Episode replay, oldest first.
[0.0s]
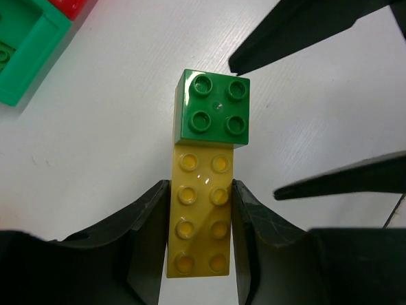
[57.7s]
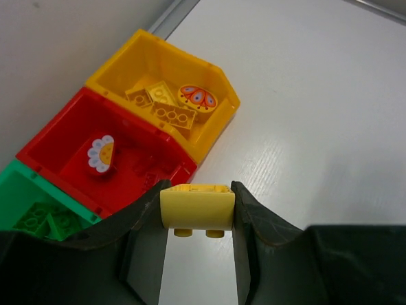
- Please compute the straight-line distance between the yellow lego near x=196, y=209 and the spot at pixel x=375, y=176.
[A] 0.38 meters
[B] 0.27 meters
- A
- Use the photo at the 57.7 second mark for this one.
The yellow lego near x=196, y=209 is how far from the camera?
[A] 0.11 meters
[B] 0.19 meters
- A
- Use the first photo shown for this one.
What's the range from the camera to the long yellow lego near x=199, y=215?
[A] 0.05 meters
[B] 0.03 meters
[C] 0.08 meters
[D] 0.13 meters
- D
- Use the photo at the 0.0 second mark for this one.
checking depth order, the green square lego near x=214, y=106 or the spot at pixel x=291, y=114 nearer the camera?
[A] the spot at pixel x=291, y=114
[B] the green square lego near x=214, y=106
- B
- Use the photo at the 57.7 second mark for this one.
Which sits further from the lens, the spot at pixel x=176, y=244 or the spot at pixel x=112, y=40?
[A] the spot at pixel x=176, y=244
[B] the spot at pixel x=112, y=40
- B
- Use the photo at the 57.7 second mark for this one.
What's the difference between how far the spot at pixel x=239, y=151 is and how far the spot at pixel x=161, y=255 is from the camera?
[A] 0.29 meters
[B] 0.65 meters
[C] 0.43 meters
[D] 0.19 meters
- A
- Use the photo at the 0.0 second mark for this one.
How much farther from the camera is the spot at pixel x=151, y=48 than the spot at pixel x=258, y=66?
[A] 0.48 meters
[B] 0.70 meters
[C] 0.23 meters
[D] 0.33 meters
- C
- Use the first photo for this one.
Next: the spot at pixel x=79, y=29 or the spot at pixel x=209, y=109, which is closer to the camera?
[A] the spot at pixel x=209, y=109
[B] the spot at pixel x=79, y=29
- A
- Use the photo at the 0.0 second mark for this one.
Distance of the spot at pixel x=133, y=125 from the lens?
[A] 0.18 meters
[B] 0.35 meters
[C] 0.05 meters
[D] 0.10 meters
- B
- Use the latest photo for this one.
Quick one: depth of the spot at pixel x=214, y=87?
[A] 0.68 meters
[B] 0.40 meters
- B
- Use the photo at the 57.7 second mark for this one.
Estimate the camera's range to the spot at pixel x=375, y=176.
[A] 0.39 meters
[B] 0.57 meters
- A
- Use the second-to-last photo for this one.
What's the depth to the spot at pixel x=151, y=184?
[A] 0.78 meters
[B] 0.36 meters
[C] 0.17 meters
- B
